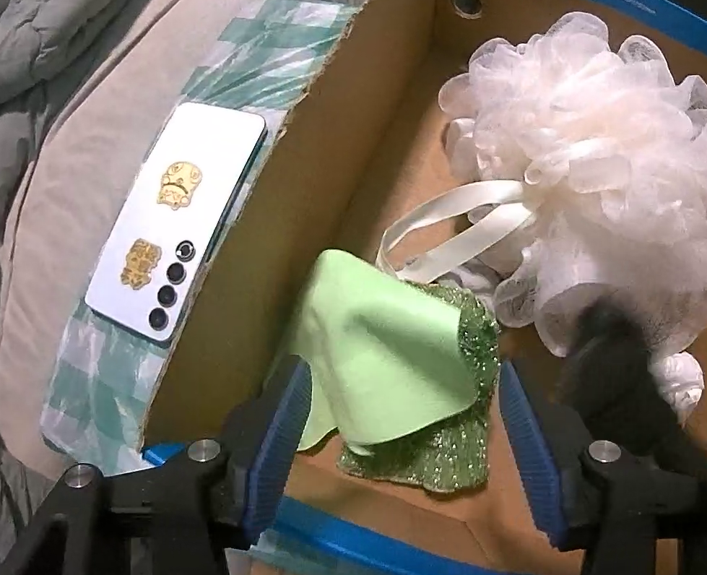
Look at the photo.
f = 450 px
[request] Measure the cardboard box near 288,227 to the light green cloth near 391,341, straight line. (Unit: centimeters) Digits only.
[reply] 6.2
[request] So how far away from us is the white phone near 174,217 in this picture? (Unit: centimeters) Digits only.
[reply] 25.7
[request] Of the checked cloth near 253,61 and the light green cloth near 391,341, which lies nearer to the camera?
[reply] light green cloth
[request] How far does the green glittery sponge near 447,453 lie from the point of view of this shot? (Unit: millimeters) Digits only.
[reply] 196
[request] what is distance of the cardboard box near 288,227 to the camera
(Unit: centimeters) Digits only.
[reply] 17.9
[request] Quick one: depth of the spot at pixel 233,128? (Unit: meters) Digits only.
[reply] 0.273
